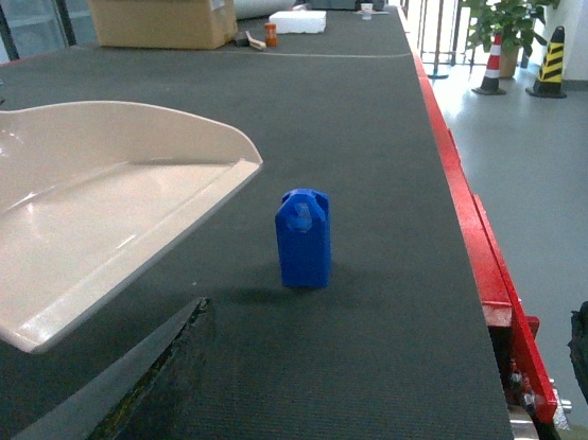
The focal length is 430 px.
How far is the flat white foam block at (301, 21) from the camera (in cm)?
199.3
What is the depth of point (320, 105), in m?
0.989
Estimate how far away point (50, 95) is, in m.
1.024
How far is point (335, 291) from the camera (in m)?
0.423
